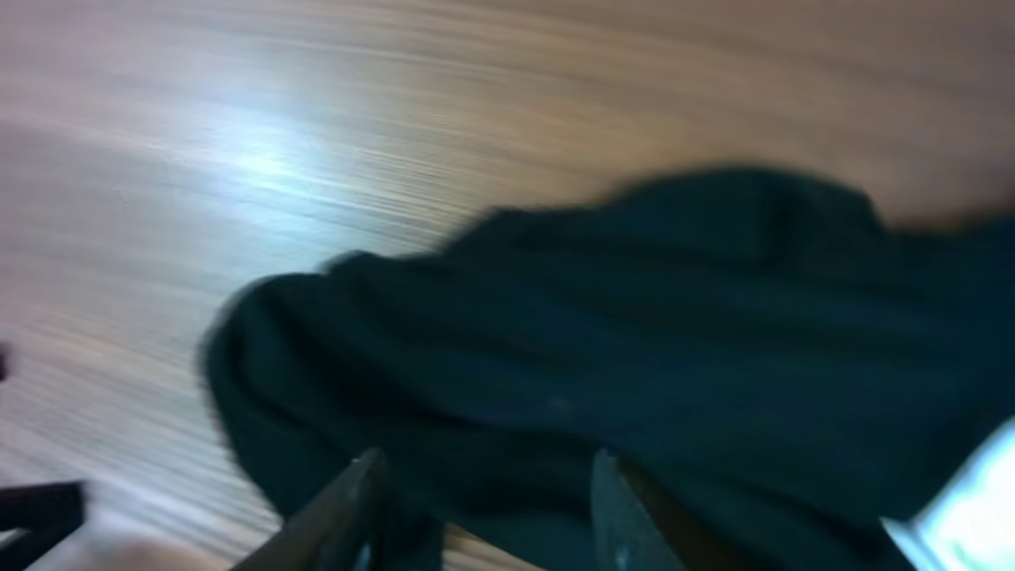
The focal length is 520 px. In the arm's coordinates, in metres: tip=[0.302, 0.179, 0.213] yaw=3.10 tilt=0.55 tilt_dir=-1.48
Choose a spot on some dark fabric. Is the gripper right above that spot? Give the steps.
Dark fabric: pixel (703, 325)
Going straight down, the gripper lands at: (531, 388)
Gap right in the picture: about 0.094 m
Gap up in the picture: about 0.034 m
Picture right, in the arm's axes = (cos(yaw), sin(yaw)) = (cos(3.10), sin(3.10)) = (-0.999, 0.042)
Picture up, in the arm's axes = (-sin(yaw), cos(yaw)) = (-0.042, -0.999)
Move = gap right * picture right + gap up * picture up = 0.094 * (-0.999, 0.042) + 0.034 * (-0.042, -0.999) = (-0.095, -0.030) m
New position = tip + move = (0.302, 0.179) + (-0.095, -0.030) = (0.207, 0.149) m
Length of the move = sqrt((-0.095)^2 + (-0.030)^2) = 0.100 m
Lined up (within 0.02 m)? 0.100 >= 0.02, so no
